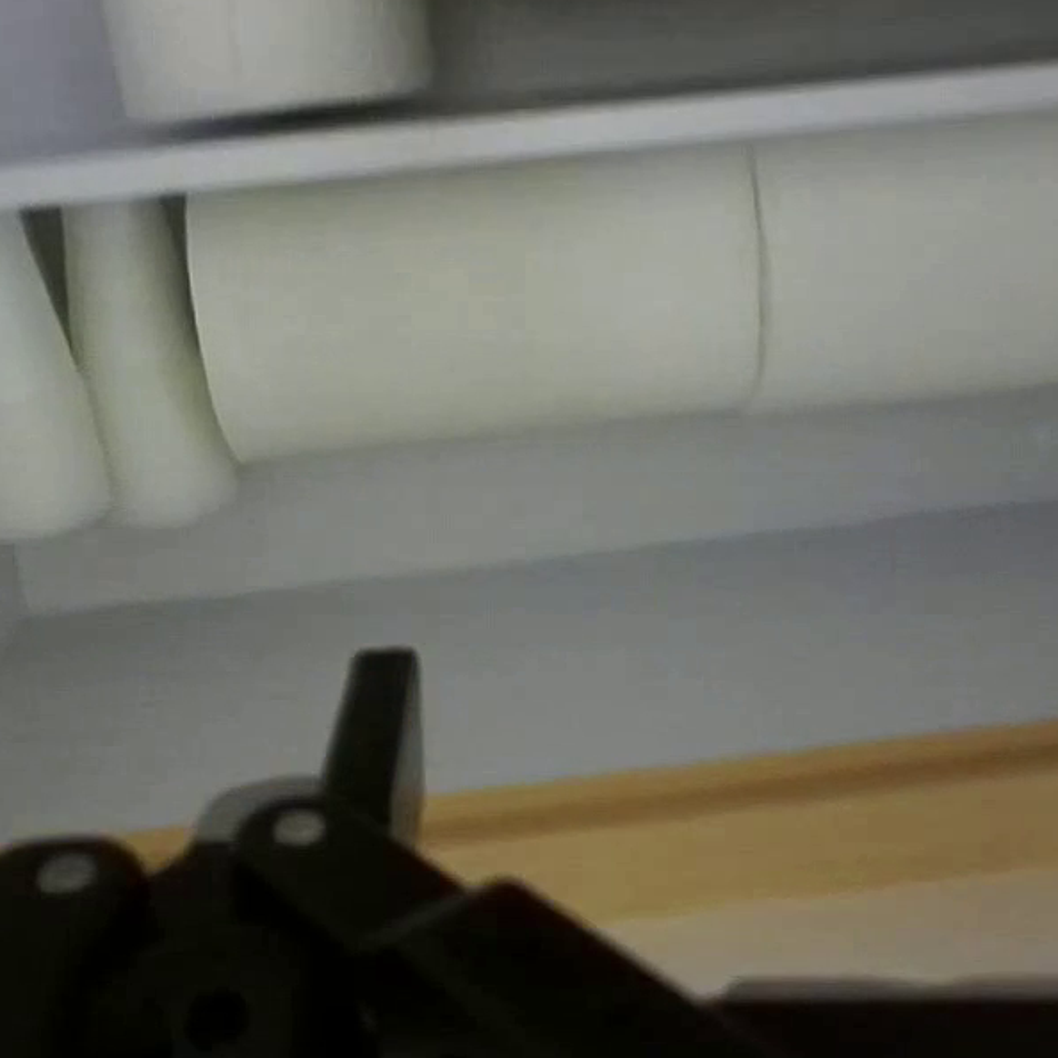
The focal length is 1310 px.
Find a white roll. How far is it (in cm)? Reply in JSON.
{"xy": [513, 298], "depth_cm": 64.5}
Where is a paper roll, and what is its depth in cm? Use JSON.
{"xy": [268, 22], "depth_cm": 59.1}
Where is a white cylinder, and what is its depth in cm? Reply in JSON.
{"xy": [6, 405], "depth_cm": 65.4}
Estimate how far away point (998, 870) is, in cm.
61.1
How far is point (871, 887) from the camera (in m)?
0.61
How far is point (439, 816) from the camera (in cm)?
63.8
